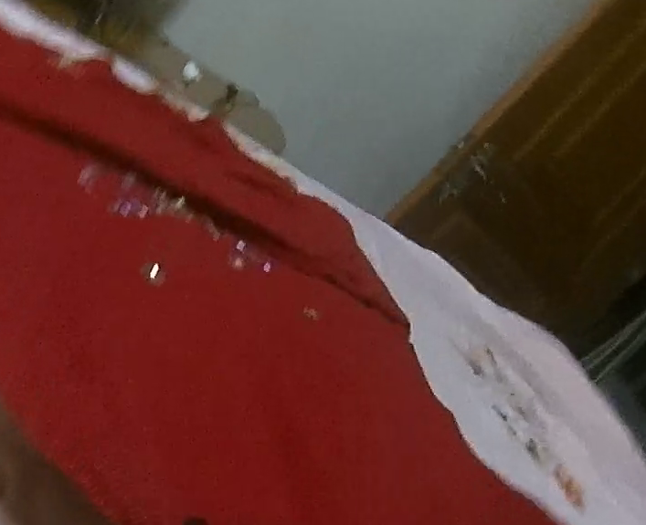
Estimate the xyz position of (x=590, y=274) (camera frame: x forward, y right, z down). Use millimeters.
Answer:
(2097, 852, 11)

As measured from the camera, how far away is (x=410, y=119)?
1694 mm

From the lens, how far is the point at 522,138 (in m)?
1.680

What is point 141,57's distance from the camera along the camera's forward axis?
1094 millimetres

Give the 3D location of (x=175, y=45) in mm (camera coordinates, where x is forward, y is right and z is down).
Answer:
(1360, -281, -451)

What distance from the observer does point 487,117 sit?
1.644 m

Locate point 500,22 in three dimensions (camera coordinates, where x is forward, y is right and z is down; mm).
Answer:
(1608, 451, -593)

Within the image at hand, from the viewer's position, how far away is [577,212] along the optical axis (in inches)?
74.91

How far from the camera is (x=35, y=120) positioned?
1.185 feet

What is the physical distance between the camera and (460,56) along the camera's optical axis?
1632 millimetres

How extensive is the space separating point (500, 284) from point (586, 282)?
360mm

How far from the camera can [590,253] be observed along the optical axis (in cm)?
203.1

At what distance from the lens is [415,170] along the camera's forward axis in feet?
5.881
